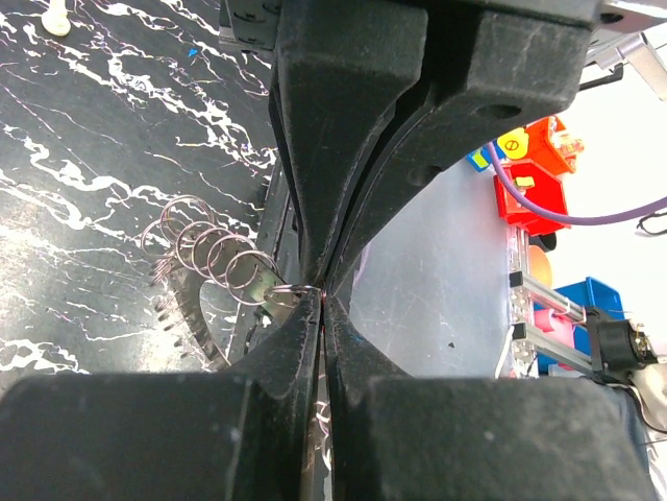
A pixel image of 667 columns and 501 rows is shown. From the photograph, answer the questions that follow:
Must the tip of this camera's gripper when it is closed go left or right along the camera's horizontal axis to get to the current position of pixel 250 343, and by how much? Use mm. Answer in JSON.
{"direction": "left", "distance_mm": 82}

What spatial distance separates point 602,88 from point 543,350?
241.5cm

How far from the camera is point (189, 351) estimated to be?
0.410 meters

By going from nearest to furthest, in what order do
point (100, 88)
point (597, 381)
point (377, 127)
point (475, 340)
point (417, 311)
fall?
point (377, 127) → point (100, 88) → point (417, 311) → point (475, 340) → point (597, 381)

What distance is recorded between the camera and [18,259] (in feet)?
1.133

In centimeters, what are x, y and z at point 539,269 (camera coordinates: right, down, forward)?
(110.1, 8.2, 209.2)

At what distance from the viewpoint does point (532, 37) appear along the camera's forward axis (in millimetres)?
63

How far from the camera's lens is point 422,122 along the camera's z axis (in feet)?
0.270

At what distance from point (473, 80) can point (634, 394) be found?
1.120 m

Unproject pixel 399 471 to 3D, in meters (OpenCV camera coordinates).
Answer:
(0.005, 0.016, 0.030)

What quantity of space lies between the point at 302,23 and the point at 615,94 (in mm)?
3062

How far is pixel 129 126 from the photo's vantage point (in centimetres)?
43.6

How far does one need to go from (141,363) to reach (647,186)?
267.0cm

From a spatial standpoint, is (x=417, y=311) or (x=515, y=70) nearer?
(x=515, y=70)

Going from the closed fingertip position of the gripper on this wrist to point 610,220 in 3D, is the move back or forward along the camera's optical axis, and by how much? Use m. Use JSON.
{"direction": "forward", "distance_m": 0.166}

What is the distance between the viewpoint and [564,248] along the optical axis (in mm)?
2395

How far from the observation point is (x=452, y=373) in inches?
25.12

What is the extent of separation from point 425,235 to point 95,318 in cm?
50.8

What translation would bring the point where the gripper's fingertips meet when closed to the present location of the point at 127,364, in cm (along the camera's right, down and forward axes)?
(-18.1, 8.4, 22.4)

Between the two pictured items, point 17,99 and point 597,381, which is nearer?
point 17,99

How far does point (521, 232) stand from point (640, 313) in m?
1.669

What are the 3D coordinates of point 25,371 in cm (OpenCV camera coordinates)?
(-24.4, 9.5, 32.8)

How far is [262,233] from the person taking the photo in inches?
19.68

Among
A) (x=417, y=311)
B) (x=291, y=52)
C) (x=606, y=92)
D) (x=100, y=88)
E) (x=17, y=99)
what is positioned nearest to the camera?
(x=291, y=52)

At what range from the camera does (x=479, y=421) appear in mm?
32

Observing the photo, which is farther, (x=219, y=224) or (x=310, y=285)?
(x=219, y=224)

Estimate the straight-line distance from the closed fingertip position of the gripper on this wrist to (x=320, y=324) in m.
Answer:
0.031
